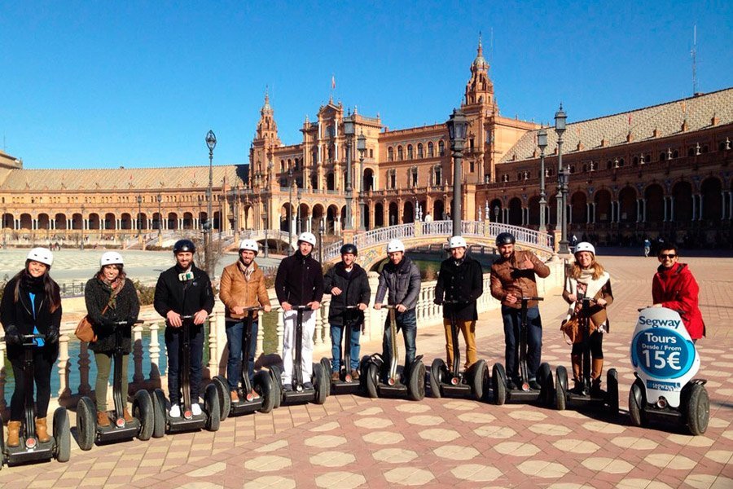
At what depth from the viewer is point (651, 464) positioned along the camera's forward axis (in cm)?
527

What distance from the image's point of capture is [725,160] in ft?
139

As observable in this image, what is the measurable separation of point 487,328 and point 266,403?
733cm

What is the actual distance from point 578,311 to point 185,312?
3.95 meters

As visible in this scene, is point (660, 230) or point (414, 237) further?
point (660, 230)

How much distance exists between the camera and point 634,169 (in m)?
50.9

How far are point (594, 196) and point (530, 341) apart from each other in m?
52.3

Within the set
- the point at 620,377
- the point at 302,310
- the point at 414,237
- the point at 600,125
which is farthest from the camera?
the point at 600,125

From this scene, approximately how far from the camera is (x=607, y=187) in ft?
177

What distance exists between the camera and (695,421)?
5.84m

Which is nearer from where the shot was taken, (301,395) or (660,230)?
(301,395)

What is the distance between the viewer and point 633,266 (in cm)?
3052

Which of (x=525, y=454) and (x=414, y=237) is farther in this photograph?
(x=414, y=237)

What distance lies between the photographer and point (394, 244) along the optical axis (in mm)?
7273

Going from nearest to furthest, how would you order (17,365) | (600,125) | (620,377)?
1. (17,365)
2. (620,377)
3. (600,125)

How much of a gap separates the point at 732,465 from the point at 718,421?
4.17ft

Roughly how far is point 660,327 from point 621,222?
49.5m

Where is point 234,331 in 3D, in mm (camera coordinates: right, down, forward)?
(-1397, 921, 6781)

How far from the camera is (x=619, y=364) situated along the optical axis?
30.7 ft

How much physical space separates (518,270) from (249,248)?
2.89 m

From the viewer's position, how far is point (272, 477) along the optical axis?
5.09m

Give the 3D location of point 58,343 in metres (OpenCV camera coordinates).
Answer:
(-2.66, 0.85, 5.50)

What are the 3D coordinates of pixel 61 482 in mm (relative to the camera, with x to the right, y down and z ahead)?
(-2389, 1860, 5000)
